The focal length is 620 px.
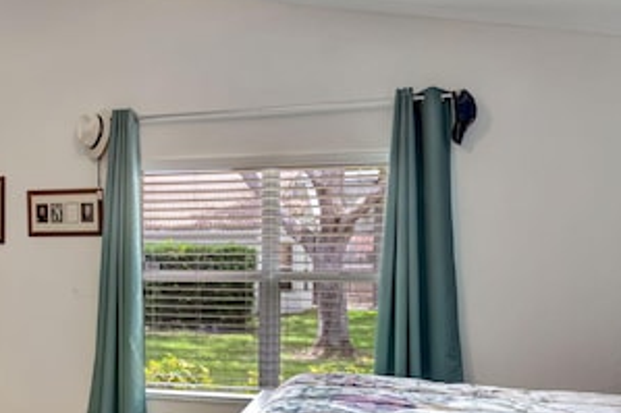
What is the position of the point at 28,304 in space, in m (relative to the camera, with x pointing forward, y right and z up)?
(3.65, -1.79, -0.62)

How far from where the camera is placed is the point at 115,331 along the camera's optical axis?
11.1 feet

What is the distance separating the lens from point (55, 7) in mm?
3744

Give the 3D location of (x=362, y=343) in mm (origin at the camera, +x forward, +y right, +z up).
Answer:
(3466, 271, -772)

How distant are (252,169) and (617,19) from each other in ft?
6.16

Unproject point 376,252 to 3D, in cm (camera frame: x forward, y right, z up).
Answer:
(349, 34, -26)

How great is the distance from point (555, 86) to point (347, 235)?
1264 mm

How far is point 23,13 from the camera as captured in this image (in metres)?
3.76

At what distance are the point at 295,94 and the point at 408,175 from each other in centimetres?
79

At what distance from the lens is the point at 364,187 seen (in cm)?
353

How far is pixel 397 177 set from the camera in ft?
10.9

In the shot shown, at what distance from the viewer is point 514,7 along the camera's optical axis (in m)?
3.20

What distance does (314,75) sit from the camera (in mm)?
3544

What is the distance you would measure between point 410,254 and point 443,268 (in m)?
0.19

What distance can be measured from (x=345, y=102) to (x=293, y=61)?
39 centimetres

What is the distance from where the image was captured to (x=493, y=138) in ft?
11.2

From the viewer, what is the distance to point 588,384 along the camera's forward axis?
3288mm

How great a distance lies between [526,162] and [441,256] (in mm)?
643
